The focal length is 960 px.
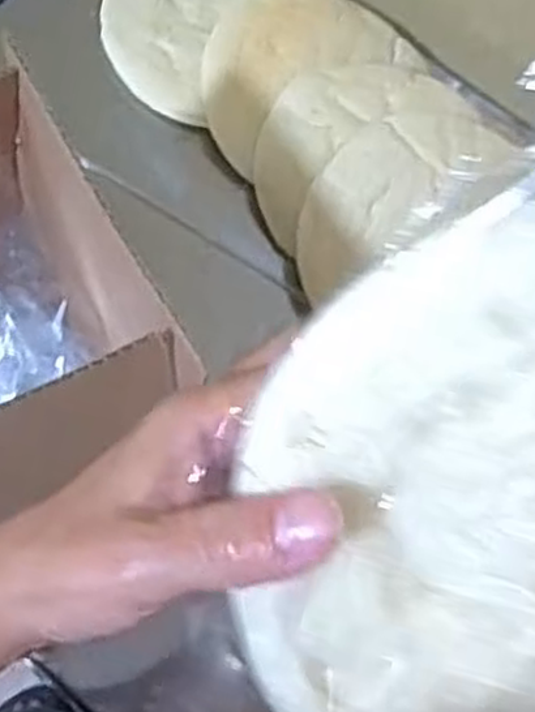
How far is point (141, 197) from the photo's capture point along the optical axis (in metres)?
0.769

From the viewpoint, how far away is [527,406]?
0.239 metres

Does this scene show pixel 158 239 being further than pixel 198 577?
Yes

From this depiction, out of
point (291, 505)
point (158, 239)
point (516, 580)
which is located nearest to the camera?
point (291, 505)

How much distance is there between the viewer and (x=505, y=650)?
27.2cm

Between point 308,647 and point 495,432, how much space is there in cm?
7.7

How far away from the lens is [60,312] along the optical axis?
1.860 ft

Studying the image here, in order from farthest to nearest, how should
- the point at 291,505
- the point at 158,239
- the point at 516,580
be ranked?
the point at 158,239 > the point at 516,580 > the point at 291,505

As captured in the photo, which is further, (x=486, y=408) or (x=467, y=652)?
(x=467, y=652)

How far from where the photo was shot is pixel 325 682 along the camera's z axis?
268mm

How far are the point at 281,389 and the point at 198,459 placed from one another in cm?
4.2

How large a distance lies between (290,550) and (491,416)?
2.31 inches

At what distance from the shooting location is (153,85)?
784 mm

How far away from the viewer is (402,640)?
0.886 feet

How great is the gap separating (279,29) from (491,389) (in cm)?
63.4

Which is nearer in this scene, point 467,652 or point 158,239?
point 467,652

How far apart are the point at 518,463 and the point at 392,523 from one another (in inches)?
1.42

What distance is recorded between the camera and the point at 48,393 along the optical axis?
1.400 feet

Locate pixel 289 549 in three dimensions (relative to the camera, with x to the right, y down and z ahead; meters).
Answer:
(0.005, 0.045, 0.232)

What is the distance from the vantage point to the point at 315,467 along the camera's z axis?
247 millimetres

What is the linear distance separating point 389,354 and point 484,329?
0.073ft

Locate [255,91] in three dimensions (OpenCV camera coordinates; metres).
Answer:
(-0.010, -0.222, 0.786)

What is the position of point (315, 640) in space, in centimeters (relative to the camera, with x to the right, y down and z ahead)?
(1.2, 7.5, 26.5)
